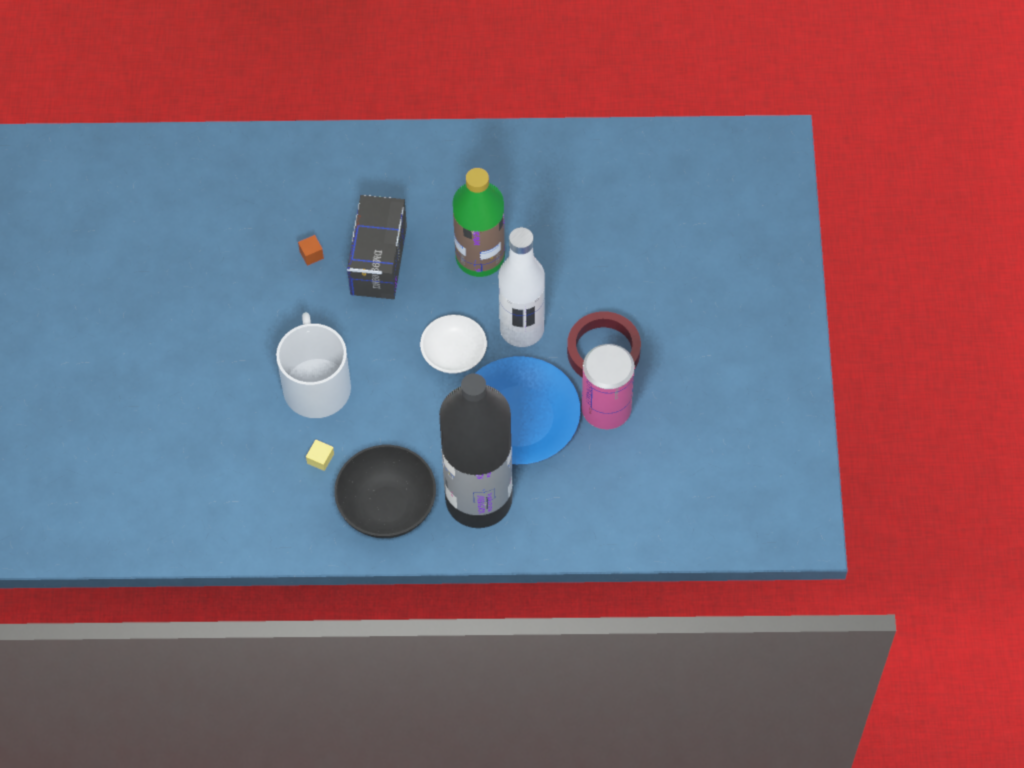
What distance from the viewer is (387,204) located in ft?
11.082

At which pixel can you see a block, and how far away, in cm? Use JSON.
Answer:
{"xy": [310, 250], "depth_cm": 339.7}

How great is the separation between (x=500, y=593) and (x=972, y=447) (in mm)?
820

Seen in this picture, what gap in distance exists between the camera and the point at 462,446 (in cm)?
302.3

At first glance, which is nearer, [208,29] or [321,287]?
[321,287]

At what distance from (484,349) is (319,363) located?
0.223 m

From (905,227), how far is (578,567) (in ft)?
4.437

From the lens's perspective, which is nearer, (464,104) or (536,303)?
(536,303)

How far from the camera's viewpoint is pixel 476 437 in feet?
9.877

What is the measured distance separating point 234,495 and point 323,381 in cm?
19.2

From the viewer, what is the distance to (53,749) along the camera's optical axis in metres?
3.168

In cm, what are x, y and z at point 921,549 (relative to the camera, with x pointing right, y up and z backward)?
(66.1, -26.7, -400.5)

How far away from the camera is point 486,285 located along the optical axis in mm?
3398

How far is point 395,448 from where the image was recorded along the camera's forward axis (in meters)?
3.229

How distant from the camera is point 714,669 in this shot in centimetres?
294.6

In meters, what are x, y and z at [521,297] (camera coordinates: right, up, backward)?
(0.012, 0.113, -3.235)

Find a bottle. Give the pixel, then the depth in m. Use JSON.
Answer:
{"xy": [521, 292], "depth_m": 3.227}

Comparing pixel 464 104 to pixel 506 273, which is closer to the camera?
pixel 506 273

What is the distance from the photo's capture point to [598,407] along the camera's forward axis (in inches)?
127.39
